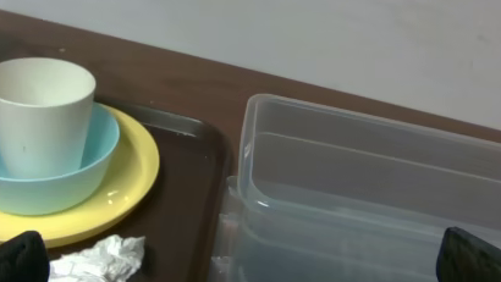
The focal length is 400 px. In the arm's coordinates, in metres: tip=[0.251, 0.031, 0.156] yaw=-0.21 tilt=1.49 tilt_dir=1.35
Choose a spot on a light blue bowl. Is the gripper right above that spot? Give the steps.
Light blue bowl: at (20, 195)
Where the gripper would land: below the image
Error right in the image ≈ -0.129 m
Error up in the image ≈ 0.145 m
Image right, in the arm's axes = (cos(yaw), sin(yaw)) = (cos(-0.21), sin(-0.21)) = (0.978, -0.208)
Image up, in the arm's axes = (-sin(yaw), cos(yaw)) = (0.208, 0.978)
Move = error right × image right + error up × image up = -0.129 × (0.978, -0.208) + 0.145 × (0.208, 0.978) = (-0.096, 0.169) m
Goal = tip + move = (0.251, 0.031) + (-0.096, 0.169) = (0.155, 0.200) m
Distance to move = √((-0.096)² + 0.169²) = 0.194 m
Lined up (within 0.02 m)? 0.194 ≥ 0.02, so no
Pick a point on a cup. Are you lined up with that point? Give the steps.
Cup: at (38, 89)
Where the gripper would land: below the image
Error right in the image ≈ -0.141 m
Error up in the image ≈ 0.208 m
Image right, in the arm's axes = (cos(yaw), sin(yaw)) = (cos(-0.21), sin(-0.21)) = (0.978, -0.208)
Image up, in the arm's axes = (-sin(yaw), cos(yaw)) = (0.208, 0.978)
Move = error right × image right + error up × image up = -0.141 × (0.978, -0.208) + 0.208 × (0.208, 0.978) = (-0.095, 0.233) m
Goal = tip + move = (0.251, 0.031) + (-0.095, 0.233) = (0.156, 0.264) m
Distance to move = √((-0.095)² + 0.233²) = 0.252 m
Lined up (within 0.02 m)? 0.252 ≥ 0.02, so no
